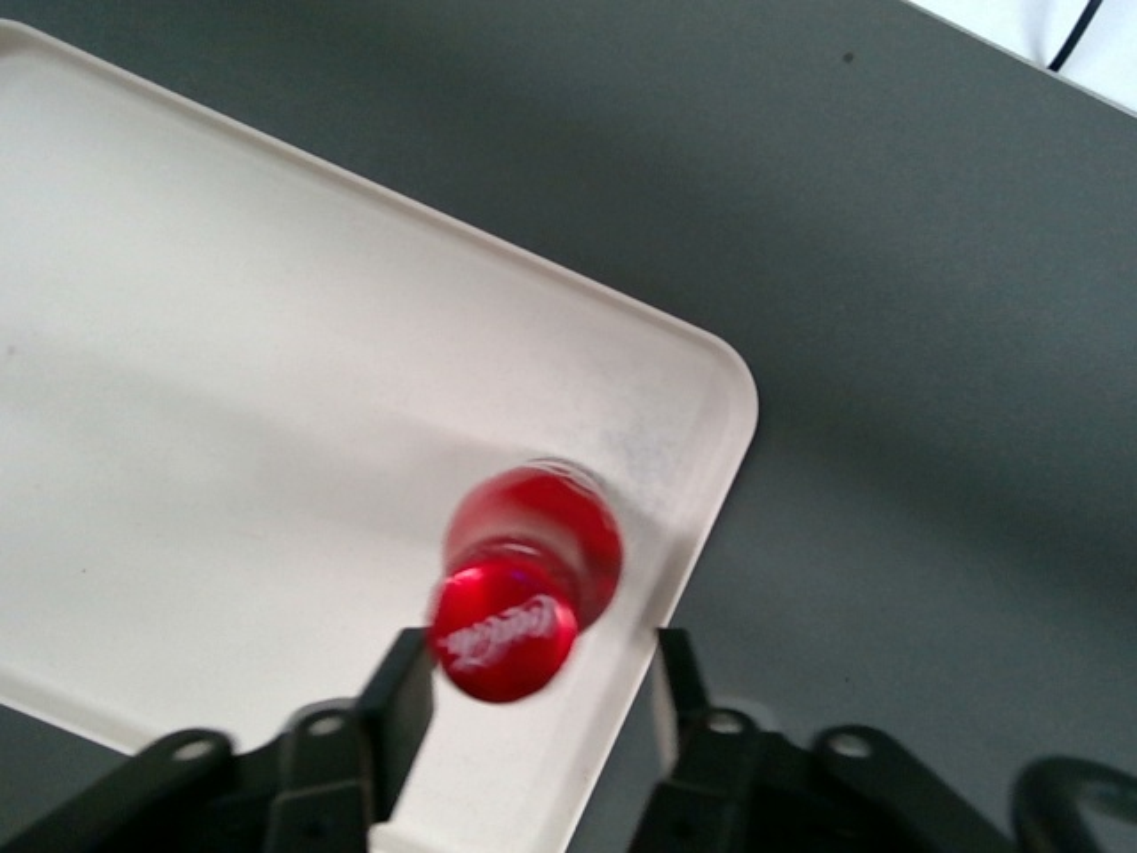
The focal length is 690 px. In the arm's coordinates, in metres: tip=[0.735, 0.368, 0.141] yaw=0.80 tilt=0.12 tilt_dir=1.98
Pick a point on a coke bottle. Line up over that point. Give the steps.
Coke bottle: pixel (528, 574)
Going straight down, the gripper lands at: (534, 662)
Gap right in the picture ≈ 0.000 m
Gap up in the picture ≈ 0.021 m
Picture right, in the arm's axes = (cos(yaw), sin(yaw)) = (cos(0.80), sin(0.80)) = (0.697, 0.717)
Picture up, in the arm's axes = (-sin(yaw), cos(yaw)) = (-0.717, 0.697)
Move = gap right × picture right + gap up × picture up = 0.000 × (0.697, 0.717) + 0.021 × (-0.717, 0.697) = (-0.015, 0.015) m
New position = tip + move = (0.735, 0.368) + (-0.015, 0.015) = (0.720, 0.383) m
Length of the move = √((-0.015)² + 0.015²) = 0.021 m
Lined up already (within 0.02 m)? 0.021 ≥ 0.02, so no
